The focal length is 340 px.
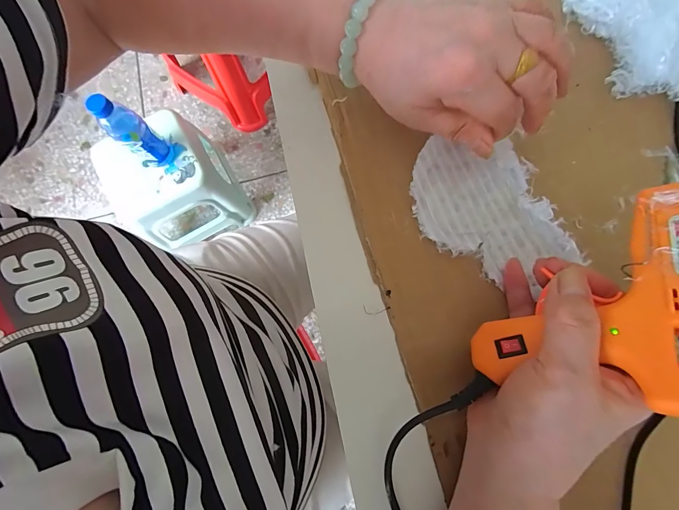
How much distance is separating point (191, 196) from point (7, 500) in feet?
2.599

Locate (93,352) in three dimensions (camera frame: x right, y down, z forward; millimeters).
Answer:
(-111, 44, 156)

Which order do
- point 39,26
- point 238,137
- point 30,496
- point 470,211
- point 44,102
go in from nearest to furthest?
point 30,496 → point 39,26 → point 44,102 → point 470,211 → point 238,137

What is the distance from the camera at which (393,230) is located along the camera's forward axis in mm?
251

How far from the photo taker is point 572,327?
15.9 cm

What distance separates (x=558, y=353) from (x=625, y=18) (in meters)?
0.251

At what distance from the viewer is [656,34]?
238 millimetres

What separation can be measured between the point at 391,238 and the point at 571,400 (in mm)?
141

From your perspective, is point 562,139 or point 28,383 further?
point 562,139

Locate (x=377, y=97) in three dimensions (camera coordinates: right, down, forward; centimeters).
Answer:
(2.5, -10.2, 22.3)

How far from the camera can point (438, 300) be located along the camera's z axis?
240 millimetres

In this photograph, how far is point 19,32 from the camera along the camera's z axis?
0.157 meters

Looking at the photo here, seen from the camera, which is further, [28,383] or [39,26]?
[39,26]

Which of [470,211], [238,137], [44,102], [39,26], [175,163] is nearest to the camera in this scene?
[39,26]

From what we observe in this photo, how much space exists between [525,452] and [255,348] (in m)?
0.202

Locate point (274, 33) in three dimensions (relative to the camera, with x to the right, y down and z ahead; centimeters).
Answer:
(-4.1, -13.8, 21.5)

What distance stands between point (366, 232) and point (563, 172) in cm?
15.2

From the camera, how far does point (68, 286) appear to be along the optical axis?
157 mm

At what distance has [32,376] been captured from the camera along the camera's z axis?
13.8cm

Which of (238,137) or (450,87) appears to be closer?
(450,87)

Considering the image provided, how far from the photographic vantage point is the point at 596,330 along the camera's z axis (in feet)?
0.520

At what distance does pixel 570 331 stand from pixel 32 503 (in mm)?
232

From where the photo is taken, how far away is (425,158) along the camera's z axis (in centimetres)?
25.4
